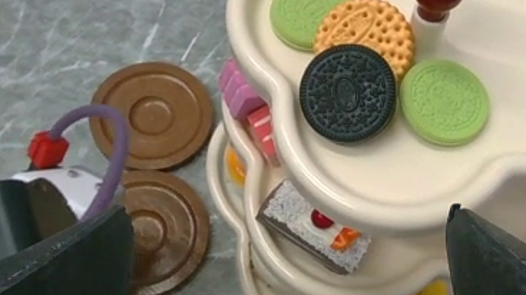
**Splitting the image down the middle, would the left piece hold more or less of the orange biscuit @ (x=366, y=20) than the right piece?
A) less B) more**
A

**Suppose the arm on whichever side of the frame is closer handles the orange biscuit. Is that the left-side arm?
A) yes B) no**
B

